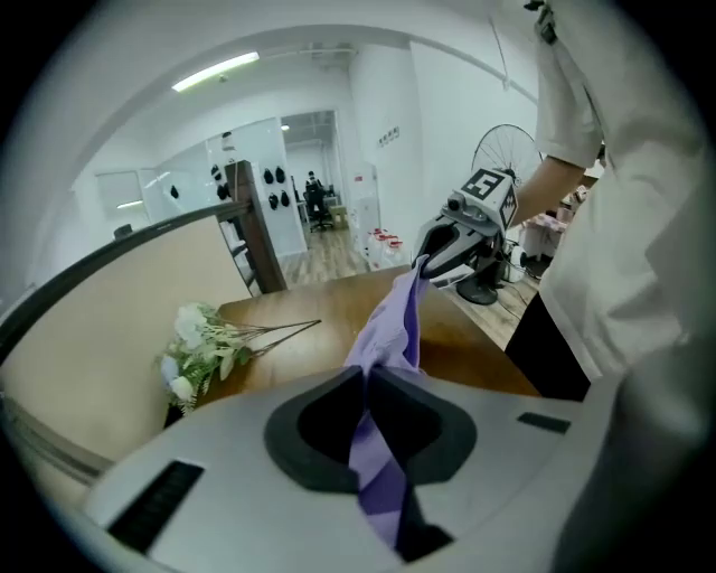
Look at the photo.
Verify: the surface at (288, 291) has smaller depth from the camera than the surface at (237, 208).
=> yep
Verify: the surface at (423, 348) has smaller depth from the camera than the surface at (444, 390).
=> nope
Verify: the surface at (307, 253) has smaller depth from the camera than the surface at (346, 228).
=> yep
